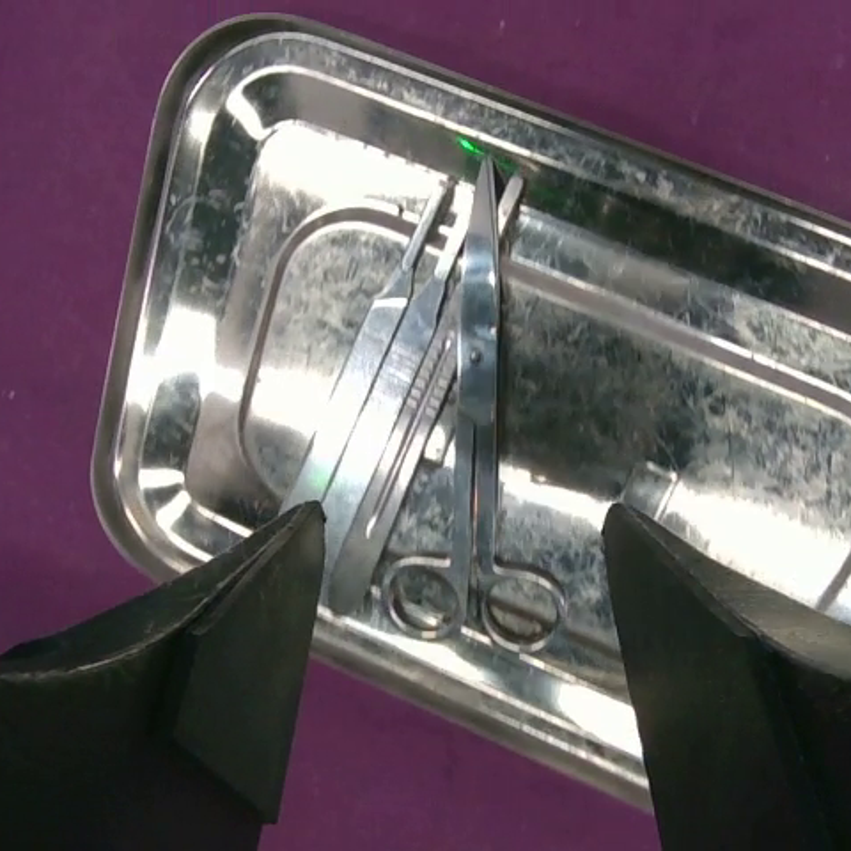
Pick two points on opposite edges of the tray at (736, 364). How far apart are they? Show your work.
Physical span ≈ 17.0 cm
Edge pixels: (455, 719), (669, 157)
Apparent span = √((669 - 455)² + (719 - 157)²) = 601 px
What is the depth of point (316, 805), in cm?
24.1
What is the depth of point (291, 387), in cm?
20.0
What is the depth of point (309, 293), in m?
0.191
